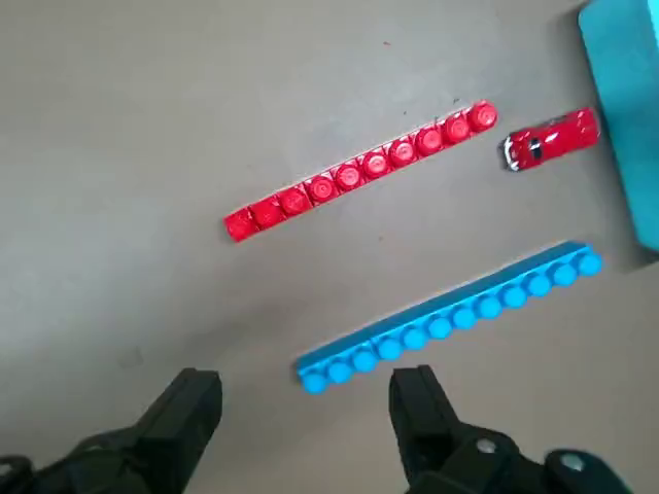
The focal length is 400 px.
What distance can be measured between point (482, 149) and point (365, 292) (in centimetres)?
22.2

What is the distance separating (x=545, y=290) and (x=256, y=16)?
1.458 ft

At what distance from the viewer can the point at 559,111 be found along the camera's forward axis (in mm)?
468

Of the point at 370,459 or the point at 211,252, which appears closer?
the point at 211,252

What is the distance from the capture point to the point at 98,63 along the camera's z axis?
0.43 meters

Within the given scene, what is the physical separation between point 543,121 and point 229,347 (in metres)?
0.47

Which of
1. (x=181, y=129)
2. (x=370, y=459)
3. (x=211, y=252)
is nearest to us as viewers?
(x=181, y=129)

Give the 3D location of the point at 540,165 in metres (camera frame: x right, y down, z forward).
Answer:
(0.251, -0.104, 0.479)

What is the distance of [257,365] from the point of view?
50.7 centimetres

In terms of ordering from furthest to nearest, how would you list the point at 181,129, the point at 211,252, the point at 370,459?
the point at 370,459 → the point at 211,252 → the point at 181,129

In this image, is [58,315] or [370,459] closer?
[58,315]

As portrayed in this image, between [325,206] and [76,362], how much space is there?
1.199ft

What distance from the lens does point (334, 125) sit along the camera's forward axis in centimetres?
45.5

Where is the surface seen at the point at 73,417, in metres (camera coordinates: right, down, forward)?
(-0.331, 0.213, 0.505)

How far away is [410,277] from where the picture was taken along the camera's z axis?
0.50 metres

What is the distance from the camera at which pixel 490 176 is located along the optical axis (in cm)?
47.8

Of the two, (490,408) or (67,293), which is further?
(490,408)

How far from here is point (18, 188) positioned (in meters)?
0.45

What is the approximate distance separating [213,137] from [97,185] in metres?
0.14

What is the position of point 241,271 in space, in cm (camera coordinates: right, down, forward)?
(-11.0, 2.4, 48.1)

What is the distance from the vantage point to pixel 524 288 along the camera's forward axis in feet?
1.51

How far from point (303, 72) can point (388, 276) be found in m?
0.26

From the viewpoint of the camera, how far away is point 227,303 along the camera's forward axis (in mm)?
488
